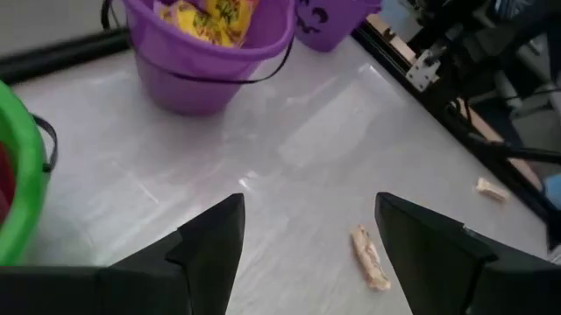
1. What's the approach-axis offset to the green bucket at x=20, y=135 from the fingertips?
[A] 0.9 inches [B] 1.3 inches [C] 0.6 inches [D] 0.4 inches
B
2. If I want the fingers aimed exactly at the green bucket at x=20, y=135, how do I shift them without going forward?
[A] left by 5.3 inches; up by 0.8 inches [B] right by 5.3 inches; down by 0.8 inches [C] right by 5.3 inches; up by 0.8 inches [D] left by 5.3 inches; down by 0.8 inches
A
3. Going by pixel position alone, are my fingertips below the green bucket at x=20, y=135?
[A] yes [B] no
A
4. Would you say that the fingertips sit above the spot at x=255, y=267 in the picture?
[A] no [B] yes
B
